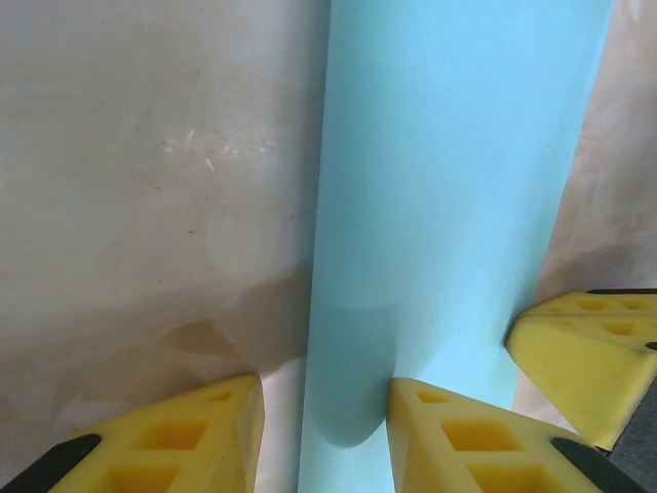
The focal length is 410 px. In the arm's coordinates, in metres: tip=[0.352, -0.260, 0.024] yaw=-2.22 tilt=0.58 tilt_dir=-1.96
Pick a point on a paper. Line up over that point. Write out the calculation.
Paper: at (452, 185)
Going straight down, the gripper lands at: (314, 386)
Offset right in the picture ≈ 0.037 m
Offset up in the picture ≈ 0.046 m
Picture right, in the arm's axes = (cos(yaw), sin(yaw)) = (cos(-2.22), sin(-2.22)) = (-0.605, -0.797)
Picture up, in the arm's axes = (-sin(yaw), cos(yaw)) = (0.797, -0.605)
Move = offset right × picture right + offset up × picture up = 0.037 × (-0.605, -0.797) + 0.046 × (0.797, -0.605) = (0.014, -0.057) m
New position = tip + move = (0.352, -0.260) + (0.014, -0.057) = (0.366, -0.317) m
Distance to move = √(0.014² + (-0.057)²) = 0.059 m
Lined up already (within 0.02 m)? 0.059 ≥ 0.02, so no
